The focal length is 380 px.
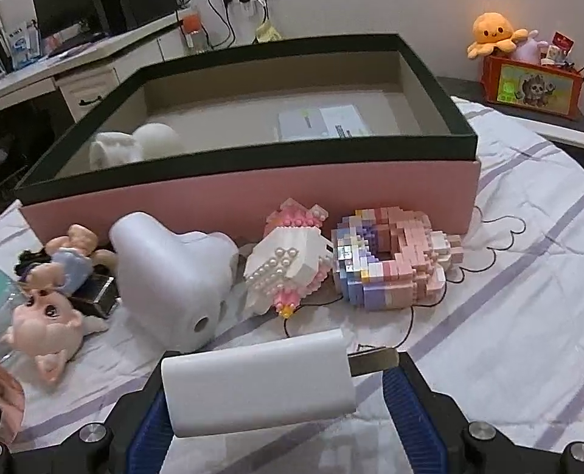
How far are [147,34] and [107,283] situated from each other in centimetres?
123.9

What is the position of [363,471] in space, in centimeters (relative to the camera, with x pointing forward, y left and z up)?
(11.3, -2.6, -8.3)

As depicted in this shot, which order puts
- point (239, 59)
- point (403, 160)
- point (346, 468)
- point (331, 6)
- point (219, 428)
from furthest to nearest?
point (331, 6), point (239, 59), point (403, 160), point (346, 468), point (219, 428)

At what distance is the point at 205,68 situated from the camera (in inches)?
14.29

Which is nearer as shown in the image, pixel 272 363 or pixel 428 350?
pixel 272 363

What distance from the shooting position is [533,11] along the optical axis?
0.902 meters

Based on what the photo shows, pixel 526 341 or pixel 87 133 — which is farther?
pixel 87 133

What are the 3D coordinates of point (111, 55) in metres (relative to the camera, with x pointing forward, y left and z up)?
(1.007, 0.574, 0.596)

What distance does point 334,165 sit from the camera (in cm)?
17.4

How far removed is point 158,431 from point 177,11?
5.020 ft

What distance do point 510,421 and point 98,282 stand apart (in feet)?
0.690

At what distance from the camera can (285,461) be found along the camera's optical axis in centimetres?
12.0

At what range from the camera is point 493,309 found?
15.3 centimetres

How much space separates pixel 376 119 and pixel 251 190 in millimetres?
163

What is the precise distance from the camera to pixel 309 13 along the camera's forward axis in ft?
3.963

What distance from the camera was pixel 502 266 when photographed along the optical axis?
6.70 inches

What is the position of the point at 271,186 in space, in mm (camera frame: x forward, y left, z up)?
(184, 10, 25)

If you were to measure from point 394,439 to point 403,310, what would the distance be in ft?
0.198

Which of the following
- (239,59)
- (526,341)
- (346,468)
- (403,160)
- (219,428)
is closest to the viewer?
(219,428)

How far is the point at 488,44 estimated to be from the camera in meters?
0.919

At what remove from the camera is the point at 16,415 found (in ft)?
0.353

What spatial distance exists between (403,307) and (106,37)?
4.769ft

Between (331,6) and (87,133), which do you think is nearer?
(87,133)
